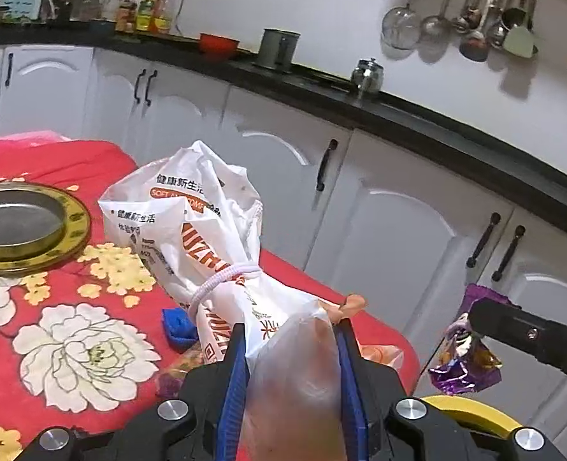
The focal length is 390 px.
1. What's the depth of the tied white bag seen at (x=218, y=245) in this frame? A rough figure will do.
152 millimetres
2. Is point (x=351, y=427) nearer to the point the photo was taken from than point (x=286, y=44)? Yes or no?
yes
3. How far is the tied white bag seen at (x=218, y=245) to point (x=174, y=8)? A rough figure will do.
2051 millimetres
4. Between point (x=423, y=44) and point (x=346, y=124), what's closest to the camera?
point (x=346, y=124)
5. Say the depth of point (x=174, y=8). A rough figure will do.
1754 millimetres
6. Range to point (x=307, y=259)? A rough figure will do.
1001 millimetres
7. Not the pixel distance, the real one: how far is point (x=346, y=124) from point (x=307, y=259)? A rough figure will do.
352 millimetres
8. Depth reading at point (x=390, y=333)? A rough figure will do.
423 millimetres
